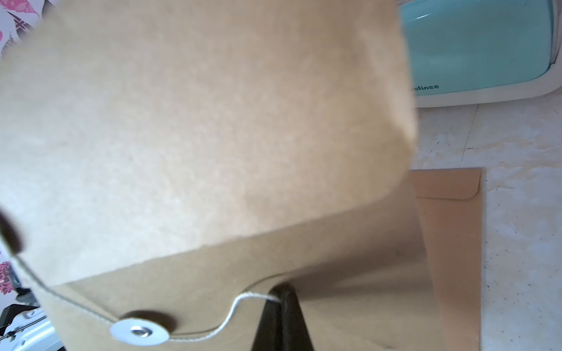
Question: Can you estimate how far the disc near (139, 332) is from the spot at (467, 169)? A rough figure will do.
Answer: approximately 42cm

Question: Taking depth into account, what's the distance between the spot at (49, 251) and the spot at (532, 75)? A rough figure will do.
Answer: approximately 45cm

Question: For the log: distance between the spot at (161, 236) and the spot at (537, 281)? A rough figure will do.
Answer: approximately 40cm

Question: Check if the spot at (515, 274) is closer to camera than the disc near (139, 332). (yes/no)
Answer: no

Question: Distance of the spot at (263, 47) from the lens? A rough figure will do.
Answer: approximately 4cm

